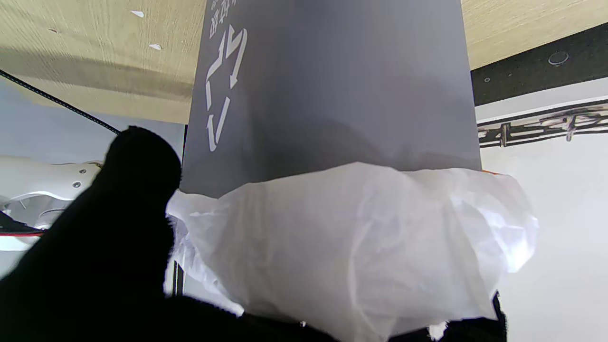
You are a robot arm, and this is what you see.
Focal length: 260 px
Point 144,47 appears at a camera distance of 37.6 cm.
In the real scene, point 171,36 and point 590,133 are separated by 58.8 cm, point to point.
Measured point to point, point 25,31 and point 144,47 are 14.8 cm apart.
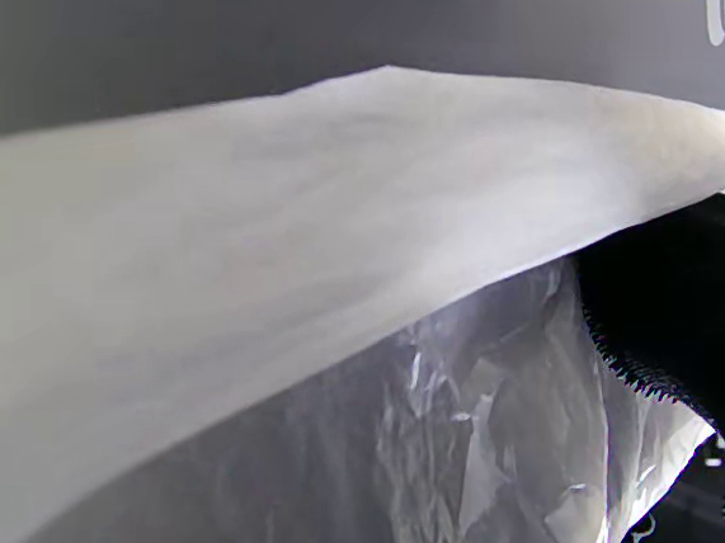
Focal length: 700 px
Point 229,457 appears at a camera distance of 7.2 cm.
In the real scene, point 210,471 and point 538,490 are separated by 4.2 cm, point to point.
Measured point to point, point 229,457 and point 109,518 are 1.2 cm apart.
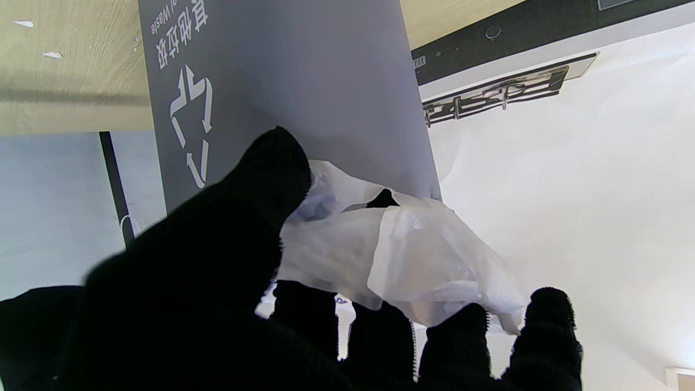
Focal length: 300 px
The bag at 418,261 appears at a camera distance of 11.7 cm.
In the real scene, the bin wall at 294,81 and the bag at 418,261 are separated by 10.3 cm, point to point.
Measured point to point, point 515,155 and point 597,88 are 13.4 cm apart.
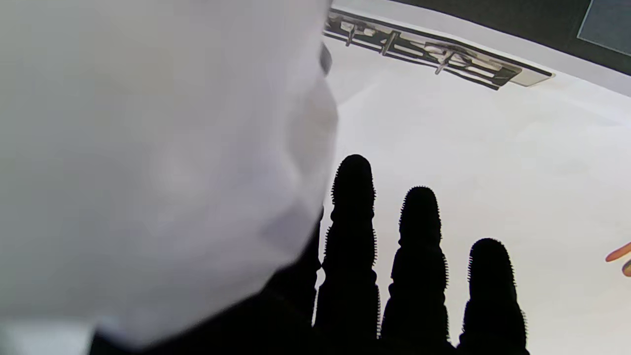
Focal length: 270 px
Point 482,29 appears at a camera distance of 36.3 cm.
In the real scene, point 551,39 and point 377,76 are separated by 22.5 cm, point to point.
Measured point to point, point 565,129 and point 608,18 are 14.1 cm apart.
